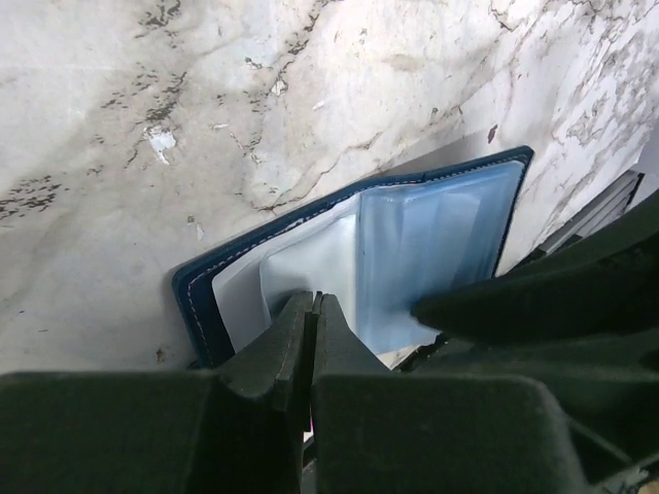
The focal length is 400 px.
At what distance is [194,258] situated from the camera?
0.375 feet

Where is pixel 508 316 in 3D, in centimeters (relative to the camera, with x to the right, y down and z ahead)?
(7.9, 2.9, 18.1)

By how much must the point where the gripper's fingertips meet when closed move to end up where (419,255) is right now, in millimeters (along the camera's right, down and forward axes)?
(45, -17, 29)

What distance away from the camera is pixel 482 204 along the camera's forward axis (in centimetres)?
17.5

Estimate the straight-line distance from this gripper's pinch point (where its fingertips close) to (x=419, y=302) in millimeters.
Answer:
66

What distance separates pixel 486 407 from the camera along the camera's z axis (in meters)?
0.032

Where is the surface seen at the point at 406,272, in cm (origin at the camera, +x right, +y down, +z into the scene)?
(3.3, 0.9, 18.1)

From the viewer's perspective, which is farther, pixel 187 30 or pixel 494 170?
pixel 494 170

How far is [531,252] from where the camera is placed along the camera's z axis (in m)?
0.371

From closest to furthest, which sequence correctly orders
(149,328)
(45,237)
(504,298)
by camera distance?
(45,237), (149,328), (504,298)

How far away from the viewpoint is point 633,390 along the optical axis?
136mm

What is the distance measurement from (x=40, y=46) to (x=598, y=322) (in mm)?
211

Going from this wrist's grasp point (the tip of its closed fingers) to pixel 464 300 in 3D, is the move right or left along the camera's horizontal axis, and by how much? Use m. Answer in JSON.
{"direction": "right", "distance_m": 0.066}

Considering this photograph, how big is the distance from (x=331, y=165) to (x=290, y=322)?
0.056m

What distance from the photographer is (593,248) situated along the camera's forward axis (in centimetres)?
16.7

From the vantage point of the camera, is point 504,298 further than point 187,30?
Yes

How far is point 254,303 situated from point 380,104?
81 mm

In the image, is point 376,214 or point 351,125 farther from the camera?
point 376,214

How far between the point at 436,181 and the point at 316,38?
0.258 ft

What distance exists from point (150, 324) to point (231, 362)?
1.68 inches

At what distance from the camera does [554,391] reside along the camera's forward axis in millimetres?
143

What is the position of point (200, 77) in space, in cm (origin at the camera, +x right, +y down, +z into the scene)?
(-3.1, -4.0, 9.3)

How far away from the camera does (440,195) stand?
0.166 m

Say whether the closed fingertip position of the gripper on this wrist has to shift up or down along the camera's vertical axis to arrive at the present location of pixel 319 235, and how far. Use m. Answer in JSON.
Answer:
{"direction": "up", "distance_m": 0.025}

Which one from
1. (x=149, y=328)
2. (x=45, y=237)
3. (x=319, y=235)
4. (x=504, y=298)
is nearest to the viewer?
(x=45, y=237)

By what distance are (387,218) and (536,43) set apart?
12.6 centimetres

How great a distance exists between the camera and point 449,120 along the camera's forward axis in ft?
0.573
